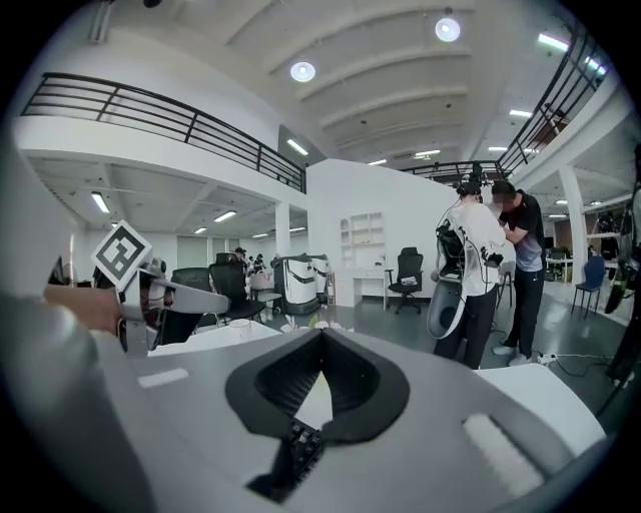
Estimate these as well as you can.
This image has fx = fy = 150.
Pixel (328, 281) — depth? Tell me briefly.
Pixel (328, 281) sits about 2.95 m away.
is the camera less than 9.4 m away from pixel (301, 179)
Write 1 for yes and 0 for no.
1
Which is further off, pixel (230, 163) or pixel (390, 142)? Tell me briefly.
Pixel (390, 142) is more distant.
